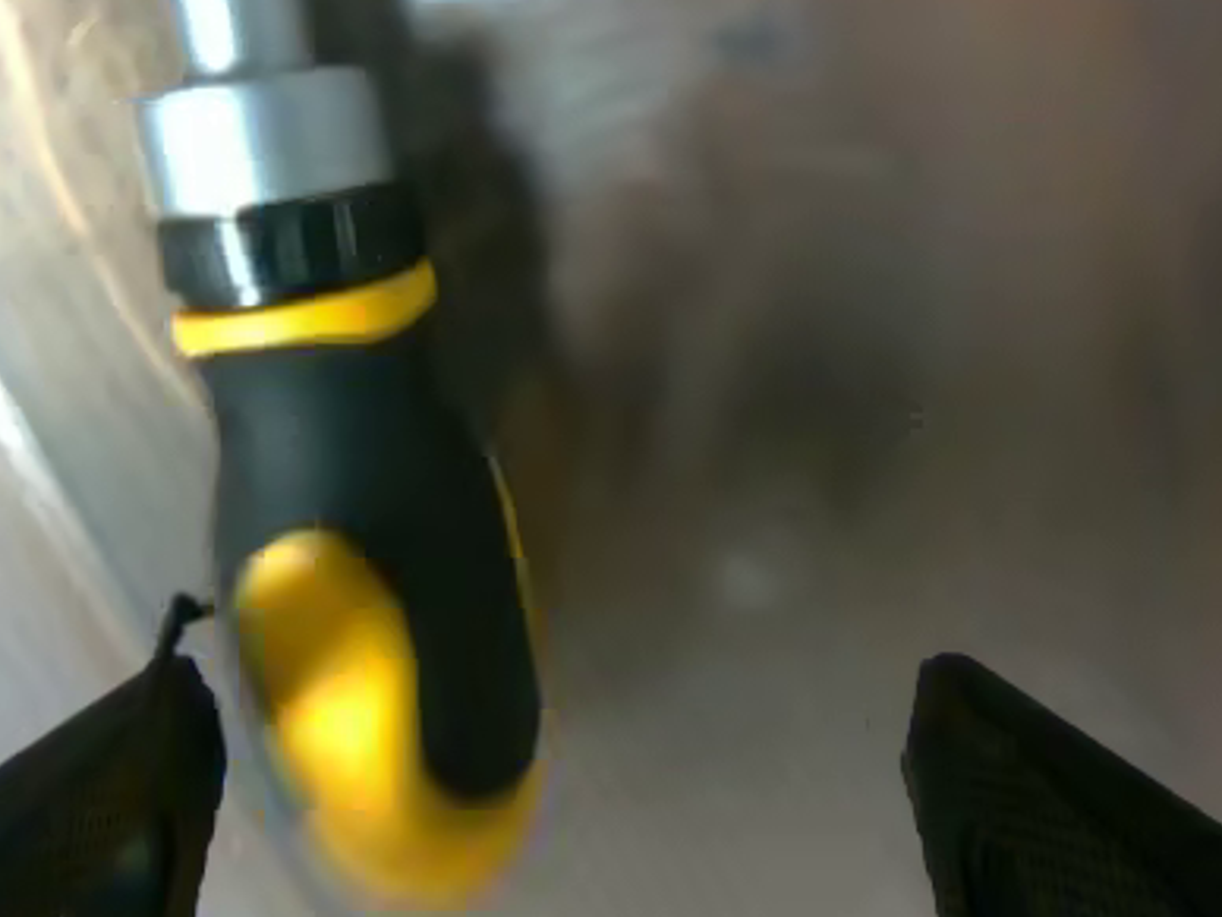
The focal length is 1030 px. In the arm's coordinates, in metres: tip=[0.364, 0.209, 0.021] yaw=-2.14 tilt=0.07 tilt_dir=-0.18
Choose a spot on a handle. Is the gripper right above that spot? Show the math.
Handle: pixel (363, 653)
Going straight down, the gripper lands at: (565, 559)
Offset right in the picture ~ -0.018 m
Offset up in the picture ~ 0.008 m (measured in the arm's xy plane; from this camera angle, the point appears below the landing spot)
Picture right, in the arm's axes = (cos(yaw), sin(yaw)) = (cos(-2.14), sin(-2.14)) = (-0.539, -0.842)
Picture up, in the arm's axes = (-sin(yaw), cos(yaw)) = (0.842, -0.539)
Move = offset right * picture right + offset up * picture up = -0.018 * (-0.539, -0.842) + 0.008 * (0.842, -0.539) = (0.016, 0.011) m
New position = tip + move = (0.364, 0.209) + (0.016, 0.011) = (0.380, 0.220) m
Length of the move = sqrt(0.016**2 + 0.011**2) = 0.019 m
Lined up (within 0.02 m)? 0.019 < 0.02, so yes
